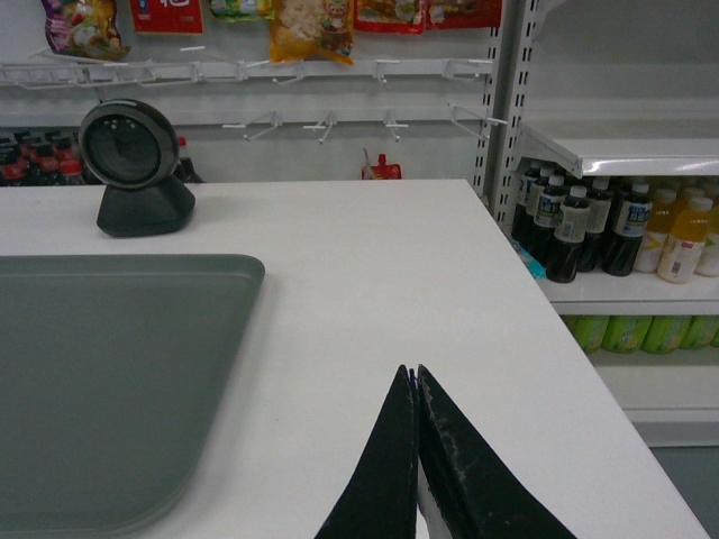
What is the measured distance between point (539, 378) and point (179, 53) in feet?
3.345

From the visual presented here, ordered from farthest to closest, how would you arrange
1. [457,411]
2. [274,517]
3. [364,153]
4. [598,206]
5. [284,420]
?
1. [364,153]
2. [598,206]
3. [284,420]
4. [274,517]
5. [457,411]

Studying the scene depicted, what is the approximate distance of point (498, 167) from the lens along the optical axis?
3.787ft

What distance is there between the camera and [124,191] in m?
0.475

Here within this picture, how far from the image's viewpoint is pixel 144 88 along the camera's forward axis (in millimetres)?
1017

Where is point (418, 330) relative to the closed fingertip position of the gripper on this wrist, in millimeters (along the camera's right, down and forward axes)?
(31, 18, 245)

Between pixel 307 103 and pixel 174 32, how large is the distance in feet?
0.997

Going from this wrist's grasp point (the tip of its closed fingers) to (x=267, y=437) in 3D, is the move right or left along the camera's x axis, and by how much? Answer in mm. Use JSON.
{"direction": "left", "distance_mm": 65}

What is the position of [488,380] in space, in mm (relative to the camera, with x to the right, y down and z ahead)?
(81, 69, 300)

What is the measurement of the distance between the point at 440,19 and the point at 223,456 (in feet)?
3.201

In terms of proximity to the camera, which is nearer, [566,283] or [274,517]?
[274,517]

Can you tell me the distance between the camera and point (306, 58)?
97.7 cm

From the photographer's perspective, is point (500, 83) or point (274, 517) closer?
point (274, 517)

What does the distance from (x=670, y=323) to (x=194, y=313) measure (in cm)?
118.6

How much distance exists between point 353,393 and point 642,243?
0.966 m

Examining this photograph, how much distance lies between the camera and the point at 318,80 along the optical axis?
1016 millimetres

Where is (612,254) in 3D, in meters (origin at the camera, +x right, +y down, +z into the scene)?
(0.557, -0.052, 1.008)

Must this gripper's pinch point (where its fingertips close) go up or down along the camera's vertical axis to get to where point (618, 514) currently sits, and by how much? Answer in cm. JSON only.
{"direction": "down", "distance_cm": 9.4}

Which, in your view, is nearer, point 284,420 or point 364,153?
point 284,420

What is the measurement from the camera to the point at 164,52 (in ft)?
3.179

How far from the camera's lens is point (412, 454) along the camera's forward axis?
7.2cm

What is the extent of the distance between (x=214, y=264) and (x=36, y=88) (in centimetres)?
94.6

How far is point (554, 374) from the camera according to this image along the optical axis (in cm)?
30.4

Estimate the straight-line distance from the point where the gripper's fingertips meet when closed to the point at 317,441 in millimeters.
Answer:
173

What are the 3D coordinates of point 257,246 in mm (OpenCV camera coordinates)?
(-113, -32, 470)

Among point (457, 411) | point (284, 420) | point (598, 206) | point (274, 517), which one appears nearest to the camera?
point (457, 411)

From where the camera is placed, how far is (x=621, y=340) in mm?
1155
